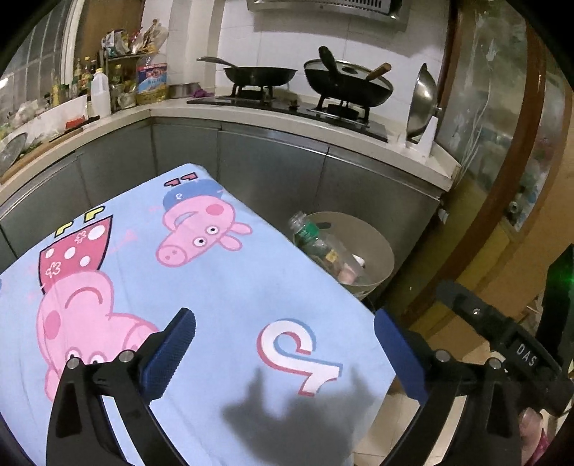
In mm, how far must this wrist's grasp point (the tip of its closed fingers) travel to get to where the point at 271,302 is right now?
164

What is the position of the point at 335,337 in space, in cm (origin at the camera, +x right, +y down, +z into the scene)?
(6.9, 12.0, 26.8)

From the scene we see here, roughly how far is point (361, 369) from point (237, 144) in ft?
2.304

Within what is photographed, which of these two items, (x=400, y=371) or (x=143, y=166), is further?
(x=143, y=166)

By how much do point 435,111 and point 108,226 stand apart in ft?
3.047

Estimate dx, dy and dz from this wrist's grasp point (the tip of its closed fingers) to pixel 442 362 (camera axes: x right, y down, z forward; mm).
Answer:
(61, 10, -72)

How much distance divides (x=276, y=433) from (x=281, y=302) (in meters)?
0.173

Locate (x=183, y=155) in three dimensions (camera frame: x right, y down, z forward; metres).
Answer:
(-0.402, -0.369, 0.771)

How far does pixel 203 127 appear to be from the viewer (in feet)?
2.185

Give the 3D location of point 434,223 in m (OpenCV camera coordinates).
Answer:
(0.494, -0.076, 0.595)

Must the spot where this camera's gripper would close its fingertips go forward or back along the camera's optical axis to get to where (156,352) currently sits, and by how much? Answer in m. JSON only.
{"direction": "back", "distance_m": 0.060}

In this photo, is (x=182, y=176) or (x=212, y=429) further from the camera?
(x=182, y=176)

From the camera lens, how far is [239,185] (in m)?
0.767

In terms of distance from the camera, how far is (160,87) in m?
0.762

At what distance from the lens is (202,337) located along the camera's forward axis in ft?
0.781

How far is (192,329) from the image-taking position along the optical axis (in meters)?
0.107

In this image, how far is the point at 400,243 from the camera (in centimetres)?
65.6

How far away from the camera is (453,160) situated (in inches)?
17.85

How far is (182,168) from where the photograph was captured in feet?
1.554

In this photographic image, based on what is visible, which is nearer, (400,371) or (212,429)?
(400,371)

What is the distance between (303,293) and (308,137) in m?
0.467

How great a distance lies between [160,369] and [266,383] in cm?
18.2

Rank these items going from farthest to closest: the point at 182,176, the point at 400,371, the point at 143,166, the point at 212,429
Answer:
the point at 143,166 → the point at 182,176 → the point at 212,429 → the point at 400,371

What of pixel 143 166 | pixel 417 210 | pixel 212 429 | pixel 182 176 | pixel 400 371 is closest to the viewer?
pixel 400 371

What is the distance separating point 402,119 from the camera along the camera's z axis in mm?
810

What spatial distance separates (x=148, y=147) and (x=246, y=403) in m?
1.007

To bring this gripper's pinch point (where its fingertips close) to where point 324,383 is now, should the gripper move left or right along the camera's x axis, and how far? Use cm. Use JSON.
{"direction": "right", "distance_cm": 5.0}
